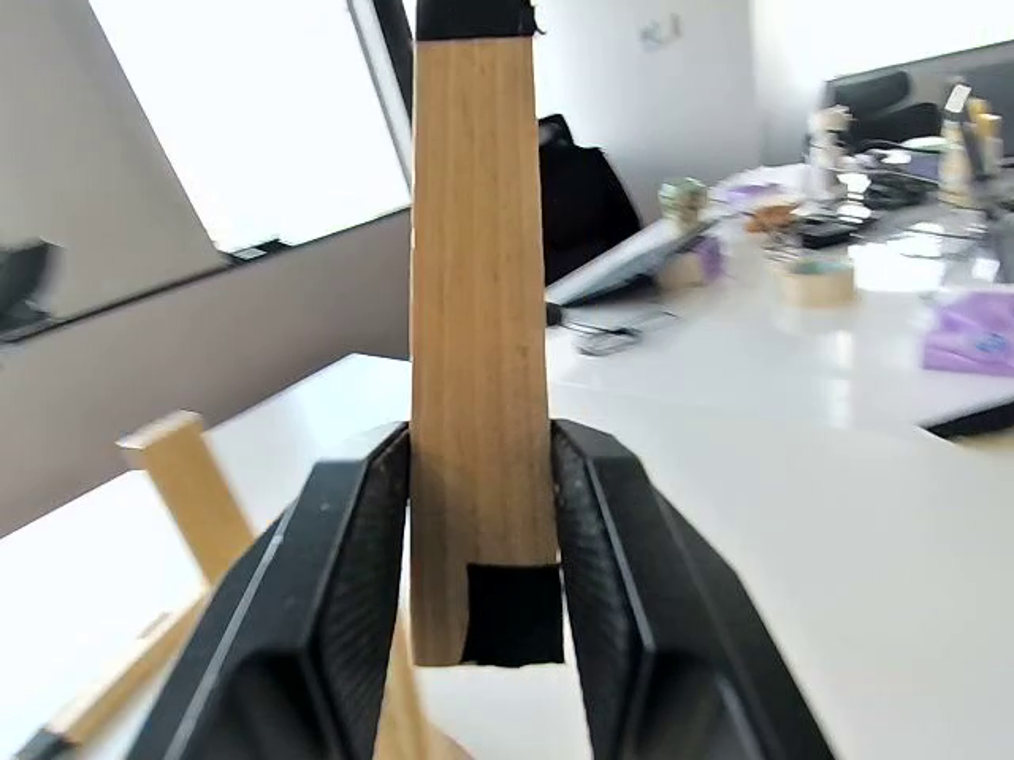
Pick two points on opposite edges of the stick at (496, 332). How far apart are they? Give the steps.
True size ~ 2.7 cm
Edges: (411, 333), (544, 332)
Size in the image = sqrt((544 - 411)**2 + (333 - 332)**2) = 133 px
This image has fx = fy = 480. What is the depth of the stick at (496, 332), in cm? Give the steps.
Depth = focal length * true size / size in the image = 480 * 2.7 / 133 = 9.7 cm
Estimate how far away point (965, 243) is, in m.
0.709
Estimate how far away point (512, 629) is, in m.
0.092
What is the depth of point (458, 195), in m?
0.104
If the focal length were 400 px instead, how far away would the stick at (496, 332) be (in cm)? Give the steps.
Depth = focal length * true size / size in the image = 400 * 2.7 / 133 = 8.1 cm
